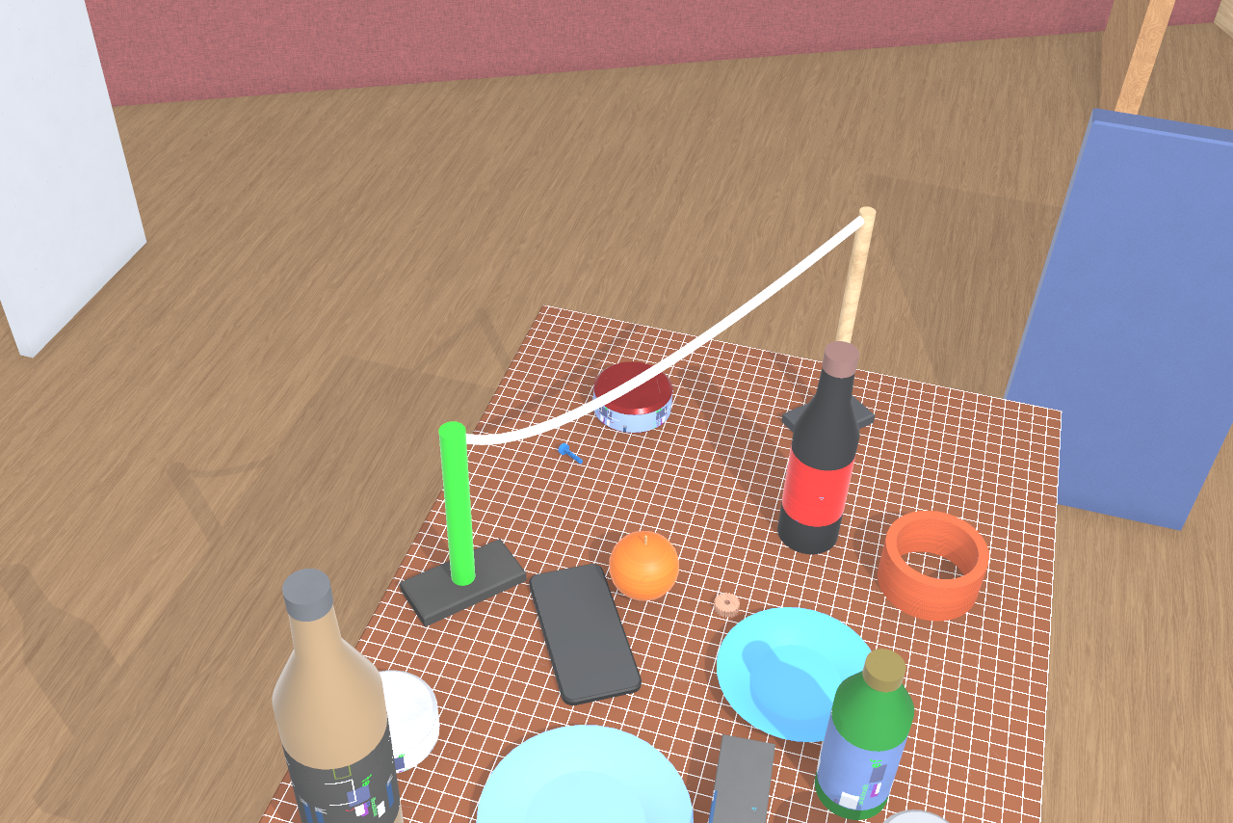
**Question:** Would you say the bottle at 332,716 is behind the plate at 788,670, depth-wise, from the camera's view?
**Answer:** no

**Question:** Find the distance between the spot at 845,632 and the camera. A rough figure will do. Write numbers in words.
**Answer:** forty-six inches

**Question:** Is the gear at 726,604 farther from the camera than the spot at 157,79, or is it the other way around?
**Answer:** the spot at 157,79

